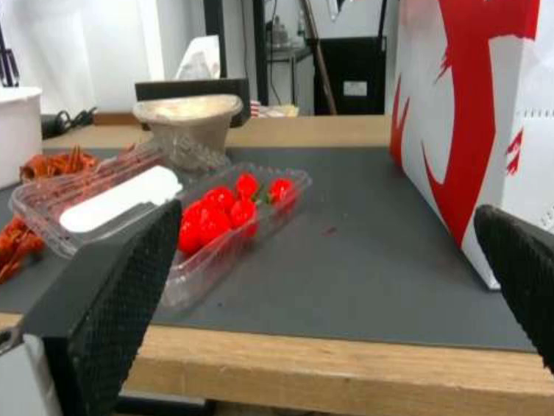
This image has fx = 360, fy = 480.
(1) The spot at pixel column 260, row 153: less than 300 millimeters from camera? True or false?
Solution: false
(2) The red-and-white takeout bag near column 530, row 78: less than 370 millimeters from camera? True or false?
Solution: true
(3) The shallow beige bowl near column 189, row 119: less than 1000 millimeters from camera? True or false?
Solution: true
(4) The spot at pixel column 160, row 232: less than 200 millimeters from camera? True or false?
Solution: true
